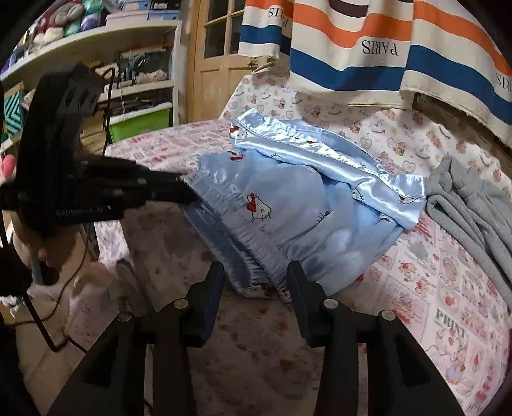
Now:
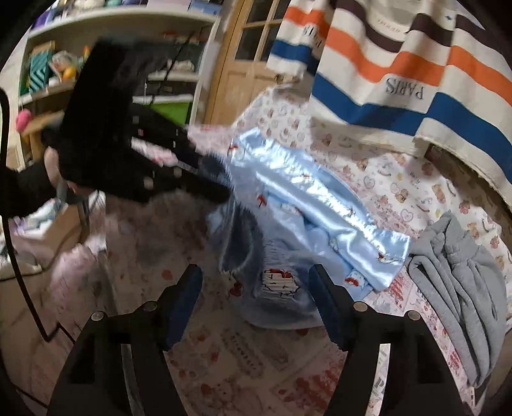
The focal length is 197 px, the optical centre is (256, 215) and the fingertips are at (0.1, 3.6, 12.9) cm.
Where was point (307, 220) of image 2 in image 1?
[327, 177]
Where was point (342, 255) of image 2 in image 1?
[367, 203]
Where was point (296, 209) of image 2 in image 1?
[313, 168]
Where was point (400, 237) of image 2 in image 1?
[414, 178]
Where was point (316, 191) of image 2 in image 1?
[326, 152]
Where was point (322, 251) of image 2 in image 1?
[348, 202]
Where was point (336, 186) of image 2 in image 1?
[342, 146]
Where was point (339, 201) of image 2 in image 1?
[349, 158]
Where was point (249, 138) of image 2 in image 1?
[248, 117]
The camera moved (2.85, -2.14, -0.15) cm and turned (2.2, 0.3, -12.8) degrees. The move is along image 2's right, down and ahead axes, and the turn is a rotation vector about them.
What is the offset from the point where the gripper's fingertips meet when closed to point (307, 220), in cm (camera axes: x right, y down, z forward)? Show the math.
In image 1: (327, 177)
Lens distortion: too large to triangulate
Estimated depth ≈ 21.7 cm
Right of the camera = (x - centre x) * depth / focal length = (307 - 256) * 21.7 / 197 = 5.6 cm
Down from the camera = (y - centre y) * depth / focal length = (220 - 215) * 21.7 / 197 = 0.6 cm
From the fingertips = (right, down, depth) - fingertips = (5.6, 0.6, 21.7) - (0.1, 3.6, 12.9) = (5.5, -3.0, 8.8) cm
Would closing now pinch that exact spot? no
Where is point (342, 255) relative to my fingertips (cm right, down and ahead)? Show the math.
In image 1: (367, 203)
Lens distortion: too large to triangulate
Estimated depth ≈ 19.1 cm
Right of the camera ≈ 9.1 cm
Down from the camera ≈ 4.2 cm
From the fingertips = (right, down, depth) - fingertips = (9.1, 4.2, 19.1) - (0.1, 3.6, 12.9) = (9.0, 0.6, 6.2) cm
Would closing now pinch that exact spot? no
